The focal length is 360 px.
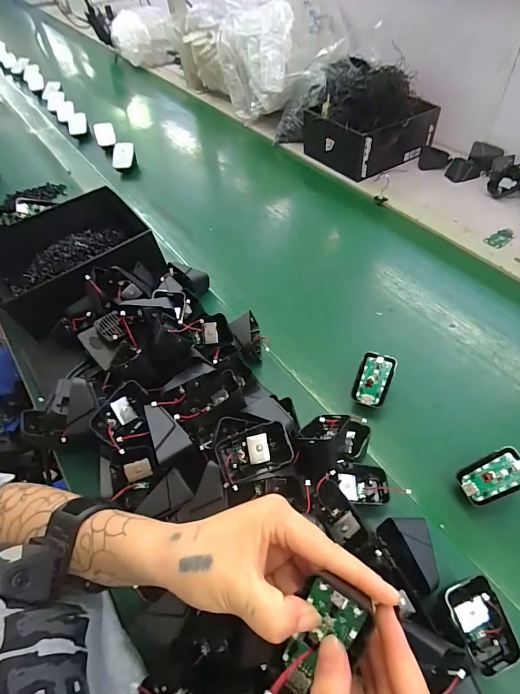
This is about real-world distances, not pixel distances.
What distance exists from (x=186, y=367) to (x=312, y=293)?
0.387 metres

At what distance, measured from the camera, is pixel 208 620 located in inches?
11.80

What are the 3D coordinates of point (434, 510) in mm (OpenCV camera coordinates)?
(192, 181, 359)

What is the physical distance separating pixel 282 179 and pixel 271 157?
12.4 cm

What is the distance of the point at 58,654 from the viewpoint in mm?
212

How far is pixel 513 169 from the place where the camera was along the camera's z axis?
2.451 ft

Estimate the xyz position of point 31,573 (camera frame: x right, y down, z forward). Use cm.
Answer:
(-14.0, 14.4, 22.8)

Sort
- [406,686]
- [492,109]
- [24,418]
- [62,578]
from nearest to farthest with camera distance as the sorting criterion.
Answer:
[406,686]
[62,578]
[24,418]
[492,109]

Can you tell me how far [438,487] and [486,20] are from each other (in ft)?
3.494

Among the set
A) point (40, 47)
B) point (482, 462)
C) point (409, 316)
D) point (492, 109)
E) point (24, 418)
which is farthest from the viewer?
point (40, 47)

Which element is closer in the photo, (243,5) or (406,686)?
(406,686)

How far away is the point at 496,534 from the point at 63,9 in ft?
9.410

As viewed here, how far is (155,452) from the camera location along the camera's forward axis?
36.3cm

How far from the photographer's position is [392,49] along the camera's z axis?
2.920 feet

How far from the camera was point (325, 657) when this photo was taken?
17.4 centimetres

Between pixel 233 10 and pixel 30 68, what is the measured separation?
83.9 cm

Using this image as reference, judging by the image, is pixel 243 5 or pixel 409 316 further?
pixel 243 5

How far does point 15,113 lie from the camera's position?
1.251 metres

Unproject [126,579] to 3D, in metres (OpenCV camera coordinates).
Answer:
(-0.093, 0.169, 0.255)

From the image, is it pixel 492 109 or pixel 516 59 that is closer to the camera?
pixel 516 59

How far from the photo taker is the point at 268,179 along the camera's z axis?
2.937 feet

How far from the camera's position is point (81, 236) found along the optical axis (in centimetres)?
65.6

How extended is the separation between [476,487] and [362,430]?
133 millimetres
